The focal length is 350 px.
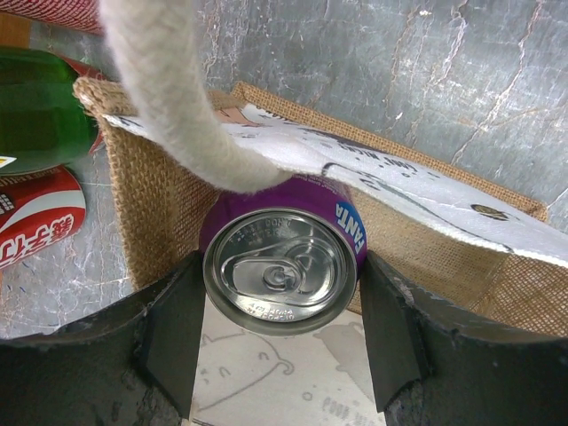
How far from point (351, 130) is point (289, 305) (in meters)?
0.136

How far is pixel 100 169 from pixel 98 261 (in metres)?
0.082

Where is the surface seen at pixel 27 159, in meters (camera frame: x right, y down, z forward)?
(-0.134, -0.027, 0.175)

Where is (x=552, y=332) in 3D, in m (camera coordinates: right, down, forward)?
(0.148, 0.068, 0.193)

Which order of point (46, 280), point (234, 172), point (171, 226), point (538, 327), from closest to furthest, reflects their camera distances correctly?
point (234, 172) < point (171, 226) < point (538, 327) < point (46, 280)

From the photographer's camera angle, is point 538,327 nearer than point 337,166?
No

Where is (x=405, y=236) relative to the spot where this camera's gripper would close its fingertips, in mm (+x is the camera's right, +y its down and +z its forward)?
(85, -2, 97)

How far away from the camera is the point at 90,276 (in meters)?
0.297

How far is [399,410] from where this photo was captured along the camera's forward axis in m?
0.093

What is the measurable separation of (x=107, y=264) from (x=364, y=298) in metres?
0.241

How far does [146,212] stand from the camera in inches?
4.53

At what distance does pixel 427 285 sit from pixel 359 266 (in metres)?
0.151

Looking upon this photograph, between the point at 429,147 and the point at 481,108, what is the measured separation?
38mm

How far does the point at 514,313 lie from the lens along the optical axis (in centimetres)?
23.0

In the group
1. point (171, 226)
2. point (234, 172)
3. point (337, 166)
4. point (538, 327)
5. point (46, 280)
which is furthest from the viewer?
point (46, 280)

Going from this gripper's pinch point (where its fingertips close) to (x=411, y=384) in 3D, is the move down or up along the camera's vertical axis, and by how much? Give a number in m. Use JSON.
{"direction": "down", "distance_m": 0.023}

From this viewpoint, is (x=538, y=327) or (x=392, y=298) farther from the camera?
(x=538, y=327)

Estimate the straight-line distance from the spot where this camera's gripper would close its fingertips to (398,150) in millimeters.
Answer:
122

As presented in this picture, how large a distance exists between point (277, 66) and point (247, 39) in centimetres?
2.5

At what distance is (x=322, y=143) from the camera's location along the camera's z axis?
0.130 meters

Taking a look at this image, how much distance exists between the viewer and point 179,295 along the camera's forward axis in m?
0.104

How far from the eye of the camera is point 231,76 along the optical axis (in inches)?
9.00

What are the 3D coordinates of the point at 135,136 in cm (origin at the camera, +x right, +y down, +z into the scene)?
(-4.5, -2.2, 10.2)

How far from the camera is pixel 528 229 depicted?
0.104 m

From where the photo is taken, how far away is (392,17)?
0.205 meters

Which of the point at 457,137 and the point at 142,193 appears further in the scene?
the point at 457,137

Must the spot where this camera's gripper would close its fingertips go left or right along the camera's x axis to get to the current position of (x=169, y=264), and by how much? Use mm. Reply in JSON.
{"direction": "left", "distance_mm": 44}
